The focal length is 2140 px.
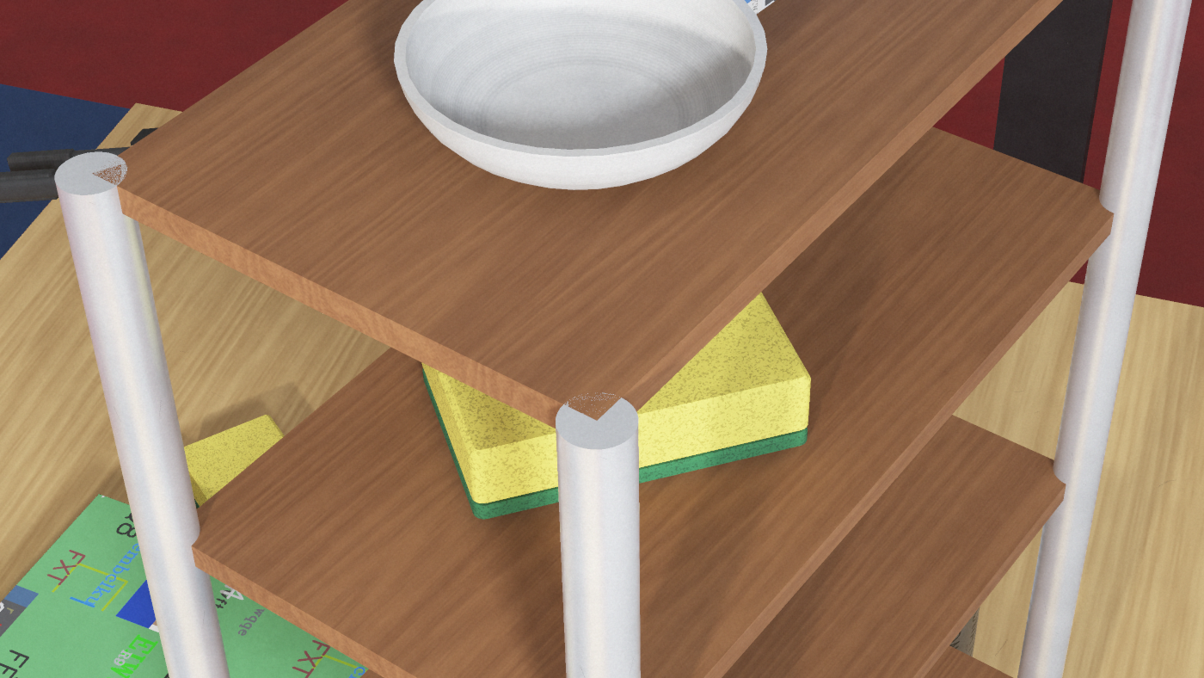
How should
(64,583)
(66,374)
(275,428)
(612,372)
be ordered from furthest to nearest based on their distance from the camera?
(66,374), (275,428), (64,583), (612,372)

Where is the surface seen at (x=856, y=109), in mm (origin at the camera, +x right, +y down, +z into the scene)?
(70, -63, 593)

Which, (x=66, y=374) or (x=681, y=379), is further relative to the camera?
(x=66, y=374)

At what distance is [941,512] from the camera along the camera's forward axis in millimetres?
863

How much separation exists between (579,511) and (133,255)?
0.16 metres

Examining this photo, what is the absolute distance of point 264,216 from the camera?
0.56 meters

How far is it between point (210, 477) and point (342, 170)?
0.70 metres

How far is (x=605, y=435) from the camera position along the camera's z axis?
497 millimetres

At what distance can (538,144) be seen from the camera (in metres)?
0.58

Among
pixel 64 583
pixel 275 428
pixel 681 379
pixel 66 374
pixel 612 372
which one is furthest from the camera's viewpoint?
pixel 66 374

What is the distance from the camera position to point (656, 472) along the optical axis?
0.68 meters

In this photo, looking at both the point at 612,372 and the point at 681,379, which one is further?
the point at 681,379

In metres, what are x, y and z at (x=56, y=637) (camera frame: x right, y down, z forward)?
(-0.285, 0.156, 1.119)

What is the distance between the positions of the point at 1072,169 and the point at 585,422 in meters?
1.93

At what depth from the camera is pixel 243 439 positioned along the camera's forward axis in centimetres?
127.2

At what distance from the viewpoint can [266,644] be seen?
3.649 feet

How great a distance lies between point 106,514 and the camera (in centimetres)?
118.6

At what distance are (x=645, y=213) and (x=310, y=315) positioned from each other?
34.34 inches

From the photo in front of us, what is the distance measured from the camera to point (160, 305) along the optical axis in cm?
141.8

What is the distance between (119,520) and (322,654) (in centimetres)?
15.6

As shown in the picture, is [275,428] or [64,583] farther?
[275,428]

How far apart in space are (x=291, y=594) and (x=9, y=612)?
0.54m

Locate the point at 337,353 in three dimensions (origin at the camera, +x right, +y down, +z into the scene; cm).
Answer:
(-17.0, 0.9, 137.9)
